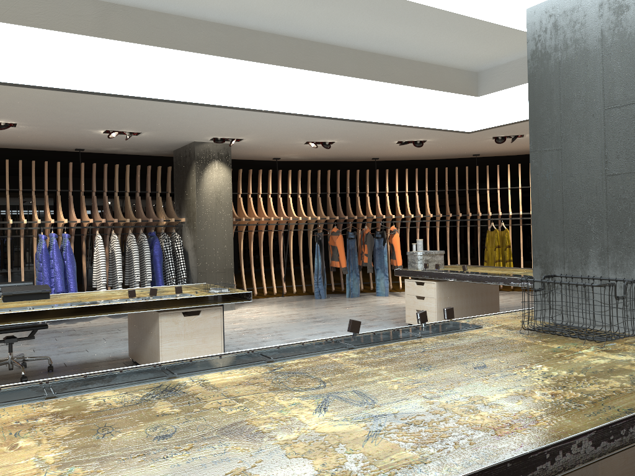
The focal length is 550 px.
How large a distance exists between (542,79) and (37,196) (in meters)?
14.8

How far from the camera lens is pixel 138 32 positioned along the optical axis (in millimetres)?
3586

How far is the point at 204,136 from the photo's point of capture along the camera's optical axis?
8.45m

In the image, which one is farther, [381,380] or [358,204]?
[358,204]

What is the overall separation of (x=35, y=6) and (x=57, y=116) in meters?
3.87

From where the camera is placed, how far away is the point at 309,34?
4.15 metres

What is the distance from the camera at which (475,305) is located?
7018 millimetres

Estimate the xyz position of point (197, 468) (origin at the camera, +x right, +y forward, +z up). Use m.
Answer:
(-0.28, 1.26, -0.55)

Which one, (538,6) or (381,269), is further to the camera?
(381,269)

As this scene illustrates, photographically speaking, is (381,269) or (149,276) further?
(381,269)

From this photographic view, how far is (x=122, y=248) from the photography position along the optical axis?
16086 mm

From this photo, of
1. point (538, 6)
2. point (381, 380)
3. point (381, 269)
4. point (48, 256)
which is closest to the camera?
point (381, 380)

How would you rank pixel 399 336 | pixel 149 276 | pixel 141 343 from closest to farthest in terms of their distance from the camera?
pixel 399 336 < pixel 141 343 < pixel 149 276

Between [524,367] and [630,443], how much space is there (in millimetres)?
579

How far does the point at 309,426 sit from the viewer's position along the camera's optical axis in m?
1.52

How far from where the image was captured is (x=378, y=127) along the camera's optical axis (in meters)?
8.03

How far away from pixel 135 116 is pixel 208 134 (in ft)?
5.09

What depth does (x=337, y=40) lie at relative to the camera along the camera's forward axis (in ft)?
14.1

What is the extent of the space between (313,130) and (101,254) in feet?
12.2

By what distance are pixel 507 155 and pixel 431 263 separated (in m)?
6.46

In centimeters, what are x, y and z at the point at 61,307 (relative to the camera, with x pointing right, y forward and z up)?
(-193, 415, -60)

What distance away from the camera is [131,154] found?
11.0 metres

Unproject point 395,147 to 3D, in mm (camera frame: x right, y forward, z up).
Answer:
(1427, 10081, 1481)
